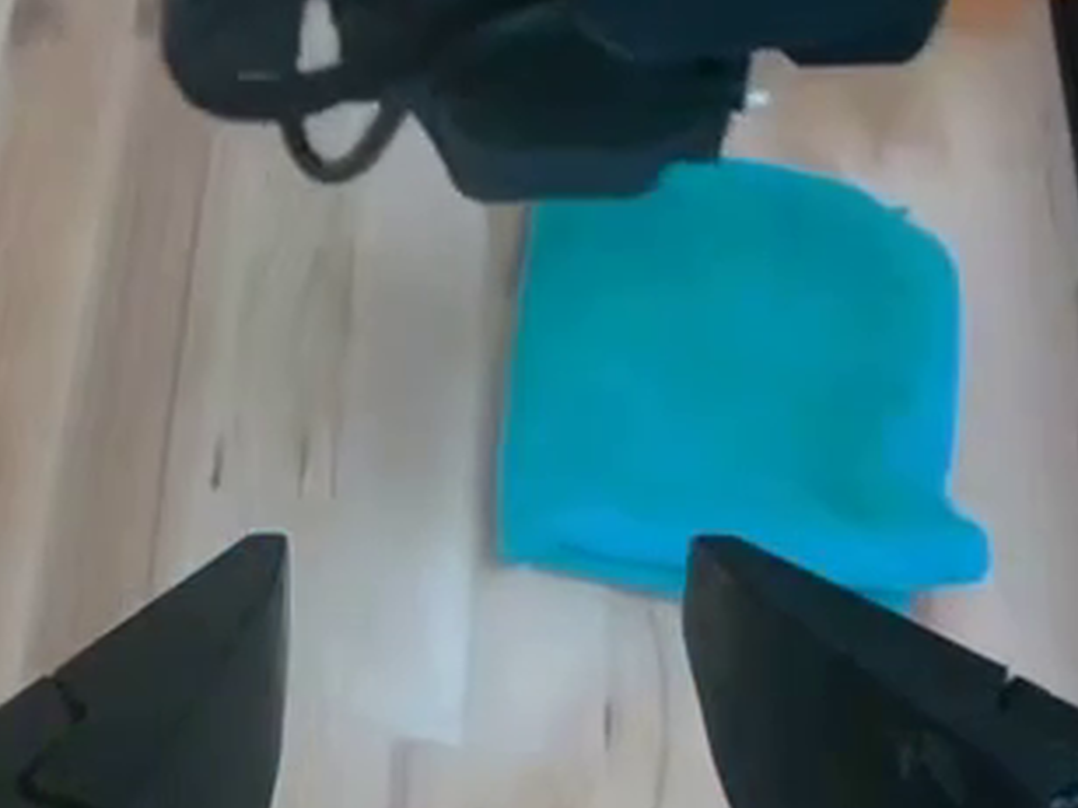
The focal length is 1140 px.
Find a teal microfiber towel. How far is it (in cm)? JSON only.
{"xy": [733, 407], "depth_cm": 36.9}
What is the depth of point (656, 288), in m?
0.379
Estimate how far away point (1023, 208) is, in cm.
42.2
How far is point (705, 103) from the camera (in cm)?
21.2
